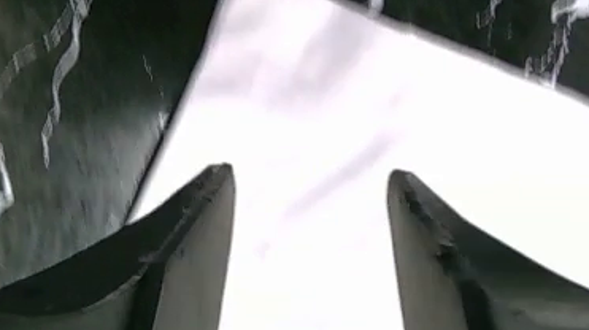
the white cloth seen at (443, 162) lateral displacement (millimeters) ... right 50
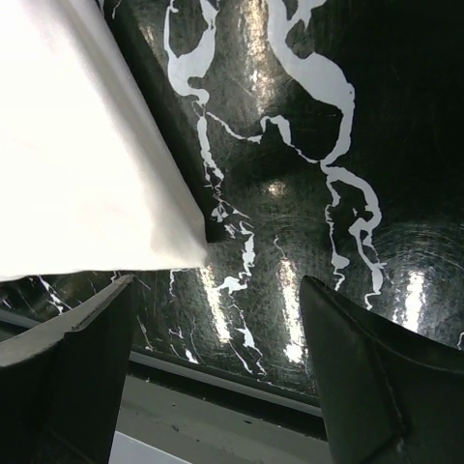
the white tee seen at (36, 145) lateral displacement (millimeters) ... left 79
